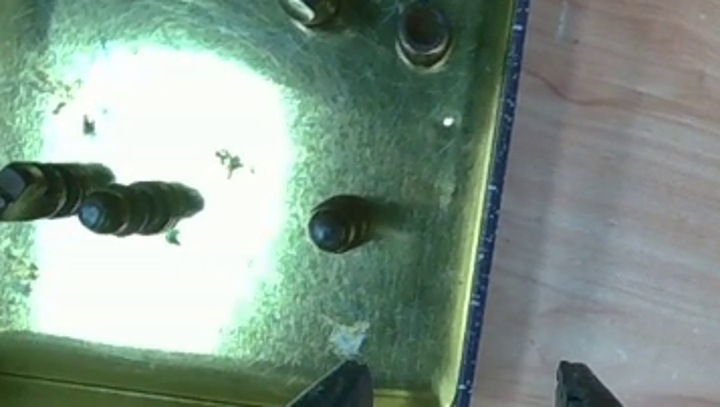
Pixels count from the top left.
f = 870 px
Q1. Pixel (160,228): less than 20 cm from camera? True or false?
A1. False

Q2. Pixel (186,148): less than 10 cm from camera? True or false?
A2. False

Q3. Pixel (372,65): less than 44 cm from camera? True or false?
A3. True

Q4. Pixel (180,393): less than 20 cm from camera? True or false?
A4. False

